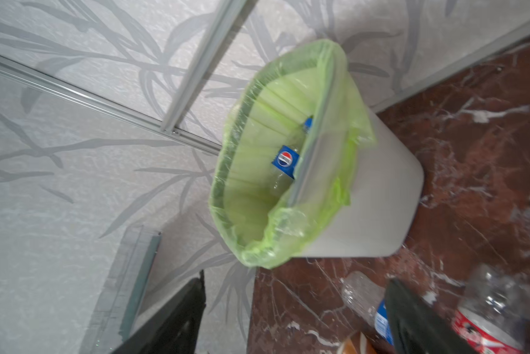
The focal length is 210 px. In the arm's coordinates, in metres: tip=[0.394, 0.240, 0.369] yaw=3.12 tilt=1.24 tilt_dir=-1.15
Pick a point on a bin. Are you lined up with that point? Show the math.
Bin: at (338, 215)
Where the gripper would land if lowered vertically: (482, 300)
Gap right in the picture ~ -0.063 m
Gap up in the picture ~ 0.078 m
Picture right, in the arm's axes = (cos(yaw), sin(yaw)) = (cos(3.12), sin(3.12)) = (-1.000, 0.022)
Picture up, in the arm's axes = (-sin(yaw), cos(yaw)) = (-0.022, -1.000)
Move = gap right * picture right + gap up * picture up = -0.063 * (-1.000, 0.022) + 0.078 * (-0.022, -1.000) = (0.061, -0.079) m
Target = tip + move = (0.394, 0.240) + (0.061, -0.079) = (0.455, 0.161) m
Length of the move = sqrt(0.061**2 + (-0.079)**2) = 0.100 m
Lined up (within 0.02 m)? 0.100 >= 0.02, so no
